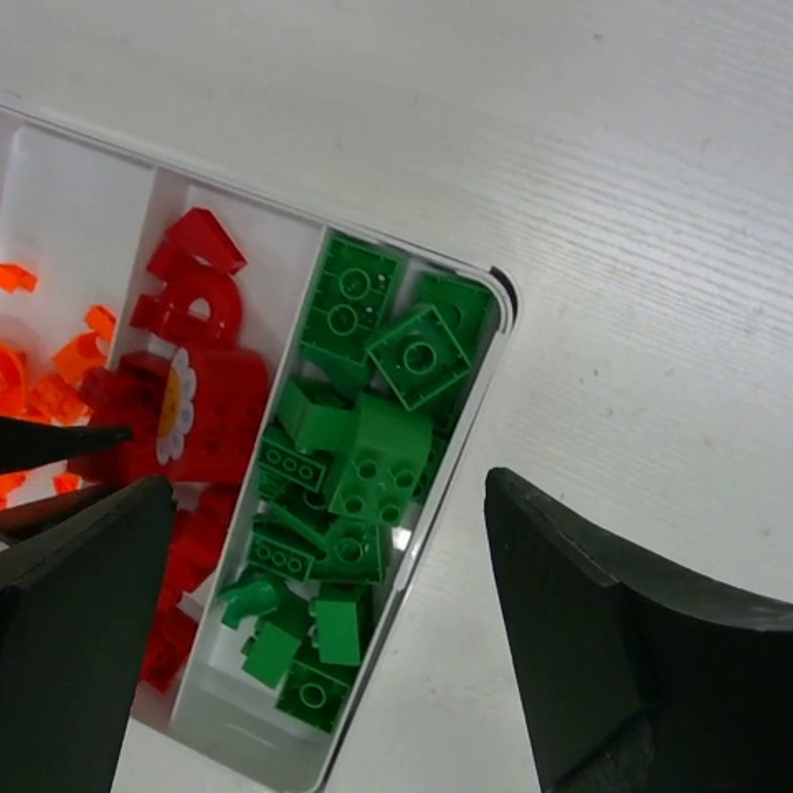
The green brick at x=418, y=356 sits 125 mm from the gripper's fingertips.
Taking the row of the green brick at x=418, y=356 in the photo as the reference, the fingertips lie below it.
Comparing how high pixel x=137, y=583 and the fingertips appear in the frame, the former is lower.
